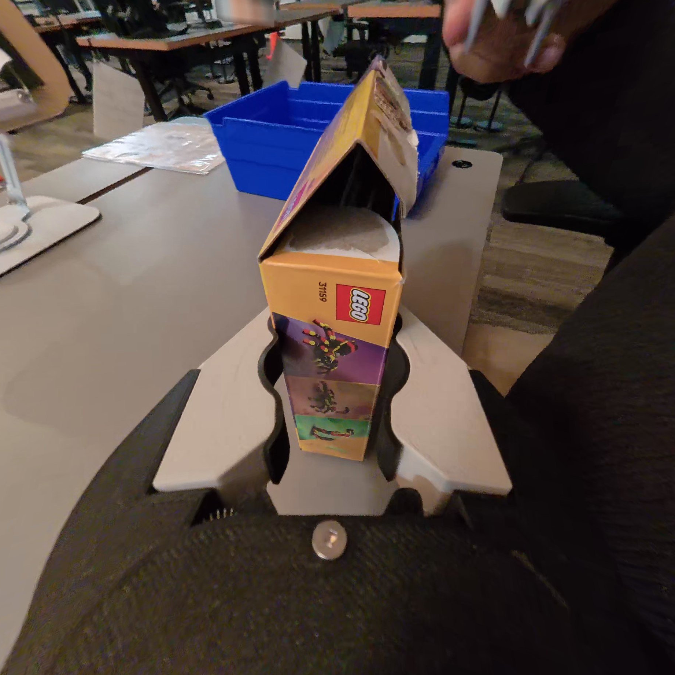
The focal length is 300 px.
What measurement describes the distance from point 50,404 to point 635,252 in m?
0.471

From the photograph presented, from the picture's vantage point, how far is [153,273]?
344mm

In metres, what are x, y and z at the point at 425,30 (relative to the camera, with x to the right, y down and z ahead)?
(0.371, -1.303, 1.264)

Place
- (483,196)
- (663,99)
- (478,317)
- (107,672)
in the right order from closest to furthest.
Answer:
(107,672)
(663,99)
(483,196)
(478,317)

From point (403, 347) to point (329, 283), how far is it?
0.035 m

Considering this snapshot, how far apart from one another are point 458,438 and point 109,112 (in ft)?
9.794

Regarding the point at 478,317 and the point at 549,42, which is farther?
the point at 478,317

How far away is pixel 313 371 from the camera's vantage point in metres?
0.125

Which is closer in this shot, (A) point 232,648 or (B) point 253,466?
(A) point 232,648

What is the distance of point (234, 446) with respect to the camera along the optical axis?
0.070 metres

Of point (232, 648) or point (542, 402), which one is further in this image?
point (542, 402)

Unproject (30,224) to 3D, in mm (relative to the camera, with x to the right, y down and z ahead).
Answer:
(-431, -157, 411)

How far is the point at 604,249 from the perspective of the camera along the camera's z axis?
1.493 metres

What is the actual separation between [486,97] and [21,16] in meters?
0.507

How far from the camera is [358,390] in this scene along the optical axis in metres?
0.130

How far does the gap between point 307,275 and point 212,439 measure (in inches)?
2.03

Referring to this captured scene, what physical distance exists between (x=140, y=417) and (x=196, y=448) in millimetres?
204

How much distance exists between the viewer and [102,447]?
21.5cm

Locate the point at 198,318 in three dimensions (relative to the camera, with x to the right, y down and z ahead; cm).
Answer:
(-14.0, -1.9, 29.5)

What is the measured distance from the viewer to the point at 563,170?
6.911ft

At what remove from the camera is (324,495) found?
192 millimetres

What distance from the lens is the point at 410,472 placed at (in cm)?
6.9

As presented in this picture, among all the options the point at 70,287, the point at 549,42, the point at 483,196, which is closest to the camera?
the point at 549,42
